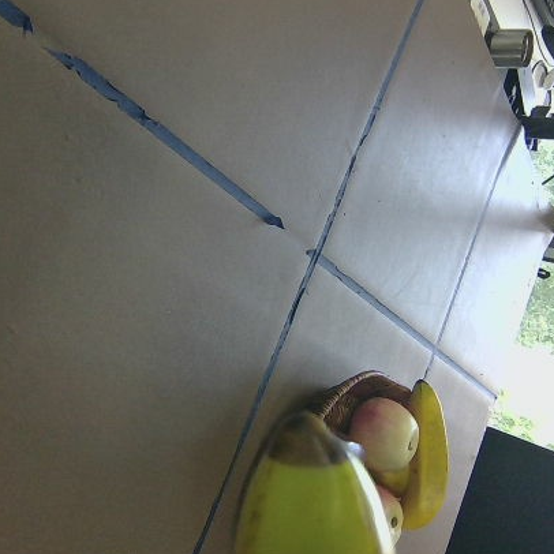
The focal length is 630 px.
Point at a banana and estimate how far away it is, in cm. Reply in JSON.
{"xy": [429, 465], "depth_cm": 75.4}
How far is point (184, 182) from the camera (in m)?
0.483
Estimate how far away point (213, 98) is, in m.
0.490
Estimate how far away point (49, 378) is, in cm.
42.3
